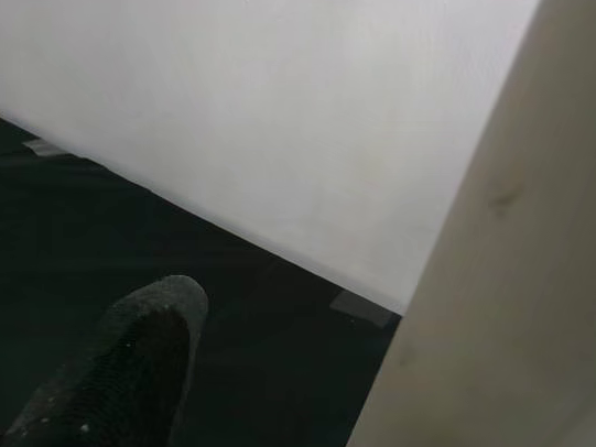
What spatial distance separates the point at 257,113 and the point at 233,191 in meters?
0.095

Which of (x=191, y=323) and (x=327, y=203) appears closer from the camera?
(x=191, y=323)

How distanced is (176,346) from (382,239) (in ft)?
1.250

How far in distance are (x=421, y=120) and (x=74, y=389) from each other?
0.372 meters

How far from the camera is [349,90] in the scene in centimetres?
41.3

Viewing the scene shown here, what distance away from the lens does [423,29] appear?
0.365 meters

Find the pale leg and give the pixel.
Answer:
(511, 297)

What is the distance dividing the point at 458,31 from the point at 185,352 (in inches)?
14.03

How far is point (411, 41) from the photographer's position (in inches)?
14.71

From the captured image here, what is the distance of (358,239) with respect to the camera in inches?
18.06

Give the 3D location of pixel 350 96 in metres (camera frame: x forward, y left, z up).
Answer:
(0.415, -0.049, 0.117)

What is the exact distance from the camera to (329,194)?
458 mm

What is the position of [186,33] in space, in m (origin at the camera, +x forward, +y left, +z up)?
(0.469, 0.114, 0.195)

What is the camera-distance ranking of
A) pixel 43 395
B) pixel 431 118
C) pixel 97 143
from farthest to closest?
1. pixel 97 143
2. pixel 431 118
3. pixel 43 395

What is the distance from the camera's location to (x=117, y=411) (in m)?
0.066

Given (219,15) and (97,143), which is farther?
(97,143)

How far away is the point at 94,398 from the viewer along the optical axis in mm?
67

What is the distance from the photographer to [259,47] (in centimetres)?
43.9
